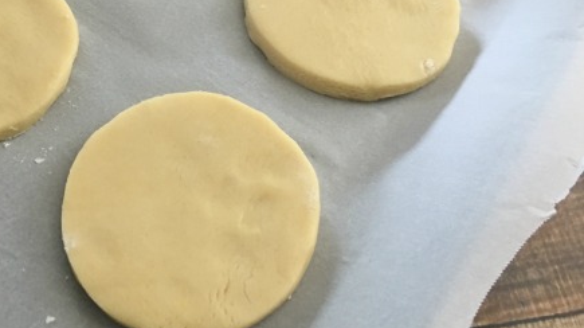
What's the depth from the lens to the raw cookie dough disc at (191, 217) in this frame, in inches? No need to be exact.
14
